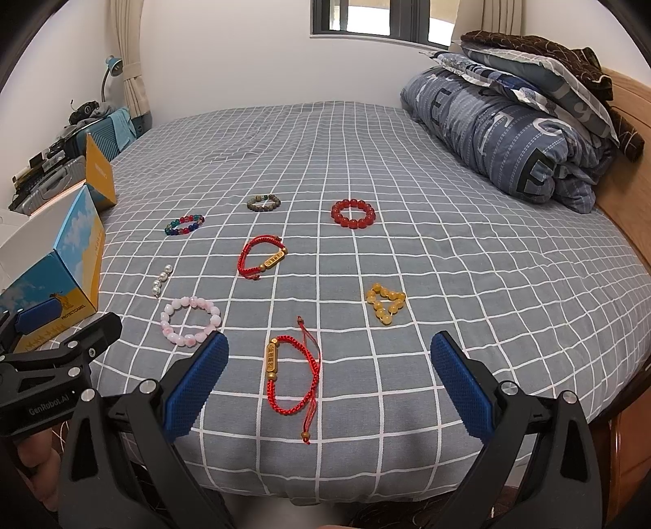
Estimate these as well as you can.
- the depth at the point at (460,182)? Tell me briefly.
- It's roughly 21.4 inches from the lens.
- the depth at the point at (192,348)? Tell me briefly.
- It's roughly 8.2 inches from the lens.
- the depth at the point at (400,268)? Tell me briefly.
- It's roughly 11.9 inches from the lens.
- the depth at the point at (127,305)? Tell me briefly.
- It's roughly 9.4 inches from the lens.
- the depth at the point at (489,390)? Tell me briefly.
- It's roughly 2.5 inches from the lens.
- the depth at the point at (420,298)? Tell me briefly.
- It's roughly 10.6 inches from the lens.
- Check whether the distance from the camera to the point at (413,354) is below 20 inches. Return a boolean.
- true
